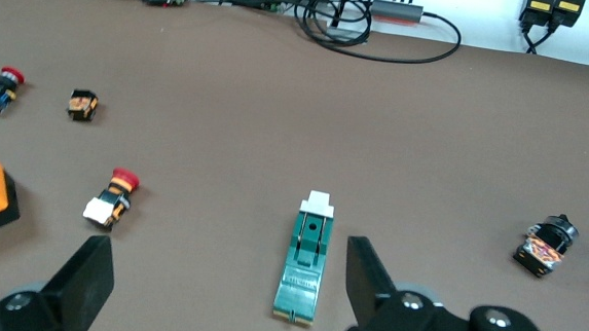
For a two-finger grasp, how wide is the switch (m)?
0.042

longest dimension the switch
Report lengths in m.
0.143

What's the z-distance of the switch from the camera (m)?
0.436

